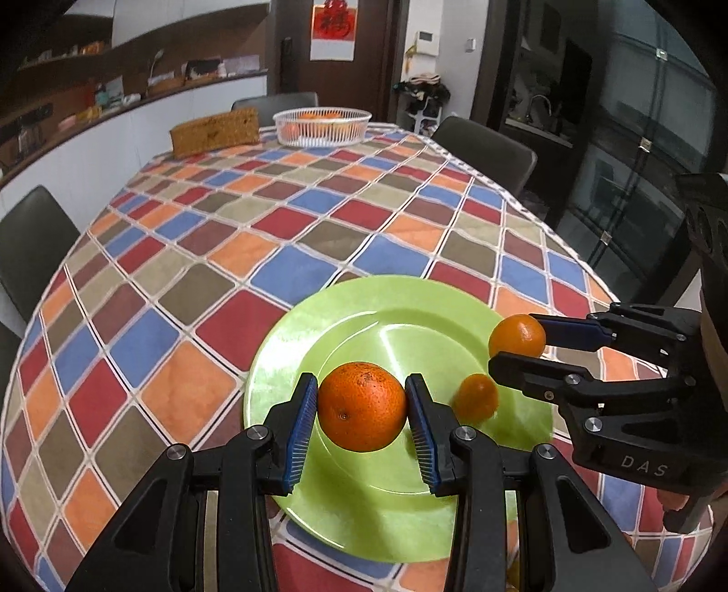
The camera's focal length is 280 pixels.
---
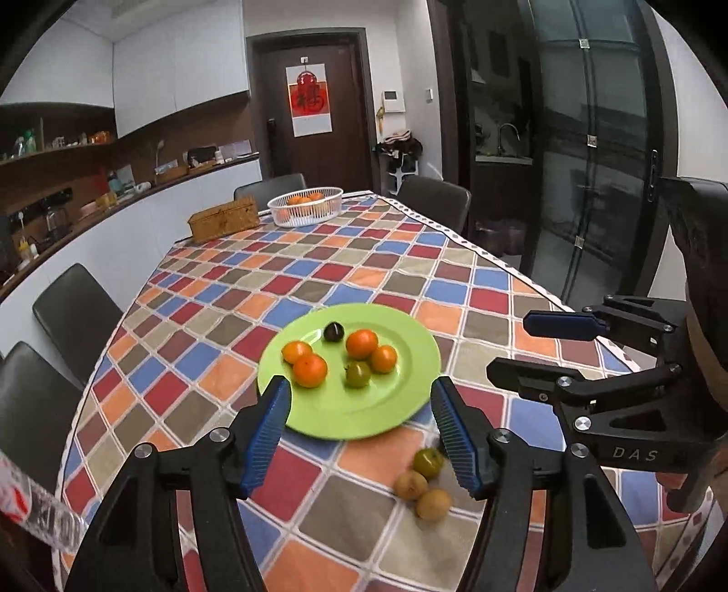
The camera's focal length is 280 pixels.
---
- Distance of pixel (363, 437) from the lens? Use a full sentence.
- Along the camera's viewing axis, pixel (363, 437) is 0.259 m out.
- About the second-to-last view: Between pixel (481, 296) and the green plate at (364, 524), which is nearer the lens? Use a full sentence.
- Looking at the green plate at (364, 524) and pixel (481, 296), the camera sits closer to the green plate at (364, 524).
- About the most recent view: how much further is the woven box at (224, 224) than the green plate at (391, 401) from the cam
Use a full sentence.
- The camera's distance to the woven box at (224, 224) is greater than its distance to the green plate at (391, 401) by 0.575 m.
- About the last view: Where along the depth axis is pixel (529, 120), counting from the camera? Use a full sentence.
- Pixel (529, 120) is at a depth of 2.127 m.
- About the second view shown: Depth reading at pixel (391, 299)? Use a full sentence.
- Pixel (391, 299) lies at roughly 0.456 m from the camera.
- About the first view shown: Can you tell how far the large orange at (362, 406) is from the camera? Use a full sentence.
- The depth of the large orange at (362, 406) is 0.104 m.
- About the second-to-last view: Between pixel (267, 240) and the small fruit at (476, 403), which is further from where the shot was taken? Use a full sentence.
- Of the two, the small fruit at (476, 403) and pixel (267, 240), the farther is pixel (267, 240).
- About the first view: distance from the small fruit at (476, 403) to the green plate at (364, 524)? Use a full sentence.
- A straight line from the small fruit at (476, 403) to the green plate at (364, 524) would be 0.101 m long.
